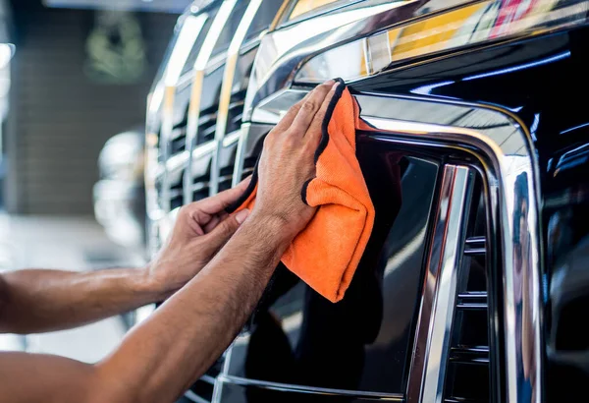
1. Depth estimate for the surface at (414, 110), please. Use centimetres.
The camera is 107.6 cm from the surface at (414, 110).
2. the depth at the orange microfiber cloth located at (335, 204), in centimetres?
Looks like 110.8 cm.
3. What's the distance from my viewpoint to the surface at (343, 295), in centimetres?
Depth: 112.2 cm.
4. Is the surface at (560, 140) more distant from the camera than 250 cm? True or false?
false
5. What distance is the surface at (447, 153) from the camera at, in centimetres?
The camera is 107.2 cm from the surface at (447, 153).
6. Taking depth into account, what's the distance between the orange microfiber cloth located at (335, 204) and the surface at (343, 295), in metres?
I'd say 0.113 m.
